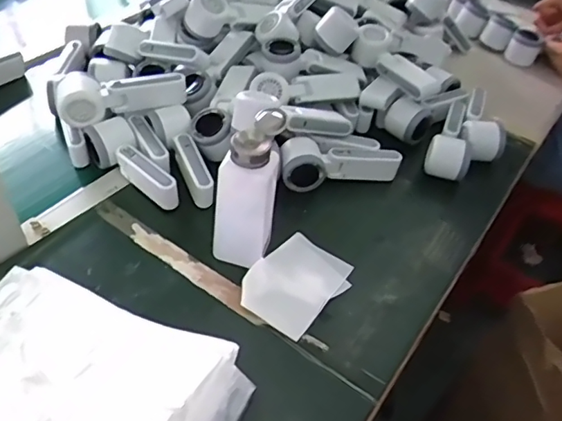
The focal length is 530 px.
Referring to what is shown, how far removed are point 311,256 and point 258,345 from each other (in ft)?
0.440

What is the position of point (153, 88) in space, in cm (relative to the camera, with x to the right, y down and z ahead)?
(-17.3, -16.6, 71.9)

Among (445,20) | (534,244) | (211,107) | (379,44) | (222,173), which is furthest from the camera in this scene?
(534,244)

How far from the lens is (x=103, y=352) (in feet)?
1.493

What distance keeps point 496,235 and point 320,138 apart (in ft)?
2.292

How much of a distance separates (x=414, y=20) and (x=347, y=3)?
127 millimetres

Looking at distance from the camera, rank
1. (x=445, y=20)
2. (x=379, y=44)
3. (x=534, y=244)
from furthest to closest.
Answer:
(x=534, y=244), (x=445, y=20), (x=379, y=44)

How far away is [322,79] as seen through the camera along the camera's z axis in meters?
0.771

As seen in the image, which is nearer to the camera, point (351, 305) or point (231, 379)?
point (231, 379)

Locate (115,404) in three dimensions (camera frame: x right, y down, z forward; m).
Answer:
(-0.134, 0.157, 0.426)

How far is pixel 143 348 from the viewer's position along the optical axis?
0.474 metres

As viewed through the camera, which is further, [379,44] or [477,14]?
[477,14]

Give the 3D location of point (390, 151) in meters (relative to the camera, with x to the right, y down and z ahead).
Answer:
(0.149, -0.081, 0.720)

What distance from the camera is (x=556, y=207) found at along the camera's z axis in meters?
1.182

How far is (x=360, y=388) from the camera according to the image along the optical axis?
52.3 centimetres

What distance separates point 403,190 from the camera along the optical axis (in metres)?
0.762

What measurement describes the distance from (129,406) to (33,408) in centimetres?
7.4

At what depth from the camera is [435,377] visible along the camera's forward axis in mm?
1449

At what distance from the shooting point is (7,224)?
55.9 centimetres

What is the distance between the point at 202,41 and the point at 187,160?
0.858 ft

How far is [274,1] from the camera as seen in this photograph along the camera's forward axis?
0.885 meters

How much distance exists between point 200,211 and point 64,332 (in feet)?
0.815
